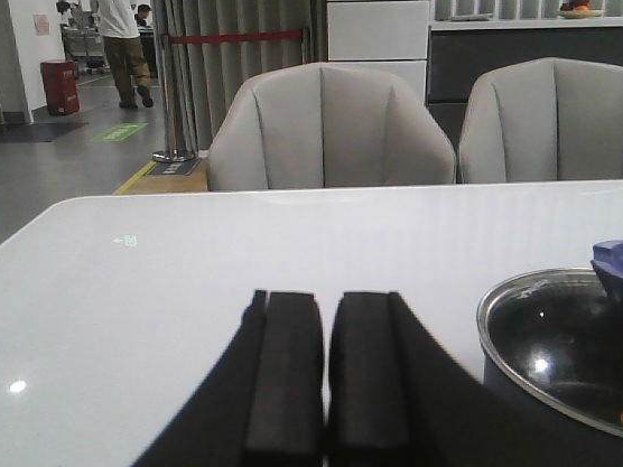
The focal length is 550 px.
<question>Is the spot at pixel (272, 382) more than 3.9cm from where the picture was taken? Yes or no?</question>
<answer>Yes</answer>
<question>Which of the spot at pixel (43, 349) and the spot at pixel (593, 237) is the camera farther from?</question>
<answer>The spot at pixel (593, 237) is the more distant one.</answer>
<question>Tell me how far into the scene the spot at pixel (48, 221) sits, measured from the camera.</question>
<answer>Approximately 75.2cm.</answer>
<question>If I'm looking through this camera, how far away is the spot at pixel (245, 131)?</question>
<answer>About 107.8cm from the camera.</answer>
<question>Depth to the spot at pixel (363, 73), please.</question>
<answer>That's 114.3cm.</answer>
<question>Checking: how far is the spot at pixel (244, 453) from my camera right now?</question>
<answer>Maybe 7.2cm.</answer>
